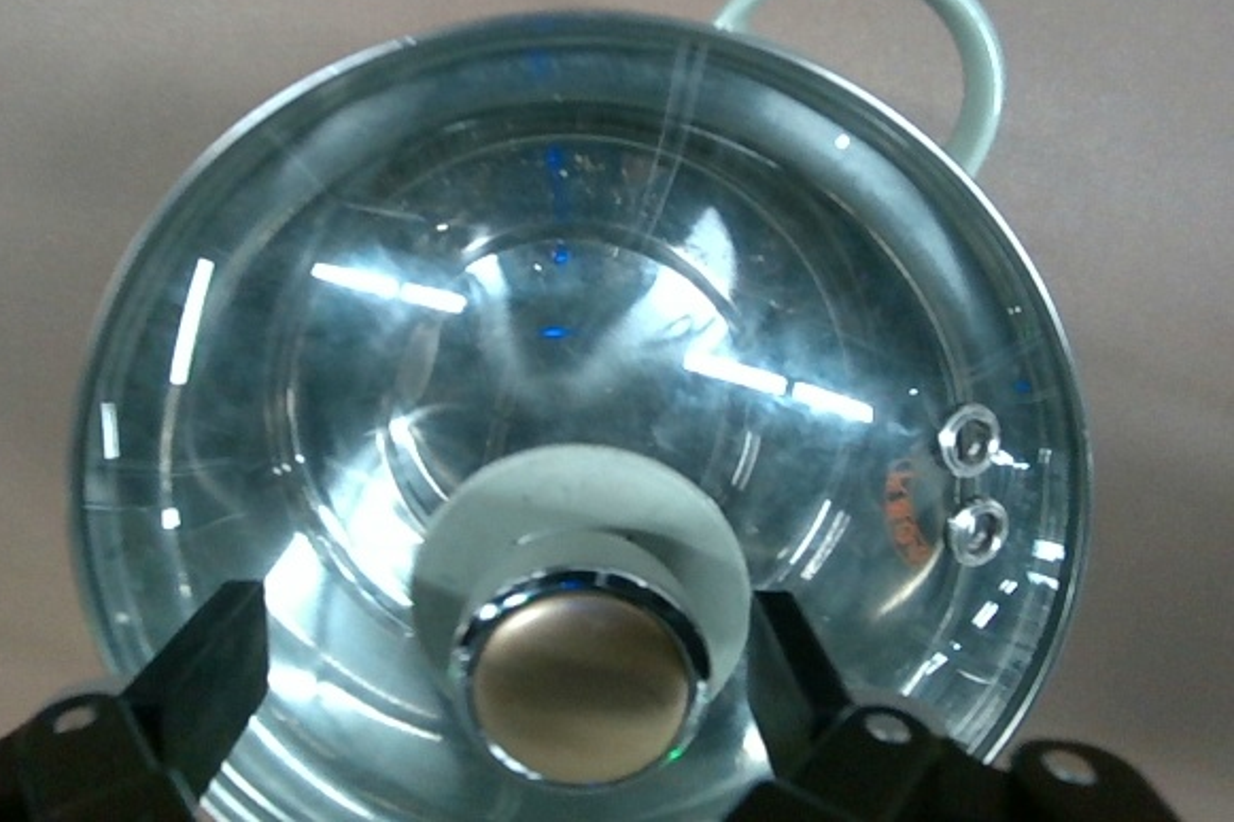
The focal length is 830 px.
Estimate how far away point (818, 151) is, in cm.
18.7
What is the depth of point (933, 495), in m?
0.208
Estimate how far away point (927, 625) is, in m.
0.211
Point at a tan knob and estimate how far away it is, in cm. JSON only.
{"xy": [585, 691], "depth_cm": 13.2}
